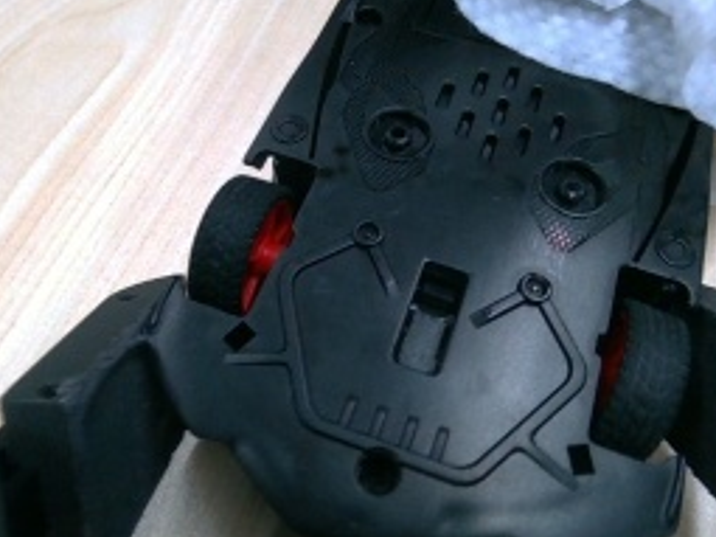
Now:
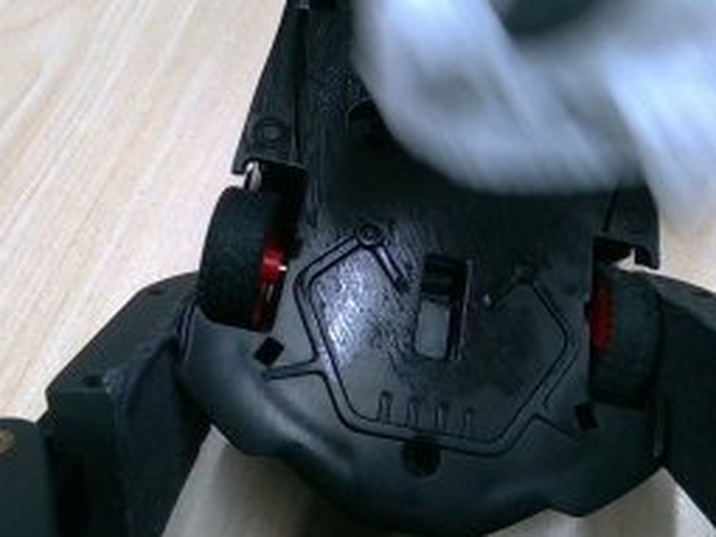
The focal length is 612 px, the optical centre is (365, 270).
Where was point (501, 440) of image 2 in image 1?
moved
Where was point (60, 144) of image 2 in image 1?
[140, 131]
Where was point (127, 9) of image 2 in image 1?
[212, 0]
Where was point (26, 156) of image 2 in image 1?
[105, 140]
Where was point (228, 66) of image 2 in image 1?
hidden
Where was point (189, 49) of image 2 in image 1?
[275, 45]
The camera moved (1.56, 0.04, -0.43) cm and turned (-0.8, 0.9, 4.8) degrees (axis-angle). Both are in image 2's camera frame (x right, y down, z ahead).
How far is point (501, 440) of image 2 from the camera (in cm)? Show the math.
Match in image 1: it moved, so can't triangulate
Depth by eye ≈ 7.3 cm
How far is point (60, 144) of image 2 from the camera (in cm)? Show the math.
Match in image 1: (140, 131)
Lens distortion: small
Corrected for the turn = (140, 131) rotated by (0.8, -0.9, -4.8) degrees = (117, 141)
Parallax in x = 117 - 60 = 57 px
Pixels from centre = 117 - 365 = -248 px
Depth = (focal length * move right - pixels from centre * move ahead) / parallax = (612 * 1.56 - (-248) * (-0.43)) / 57 = (954.72 - 106.64) / 57 = 848.08 / 57 = 14.9 cm
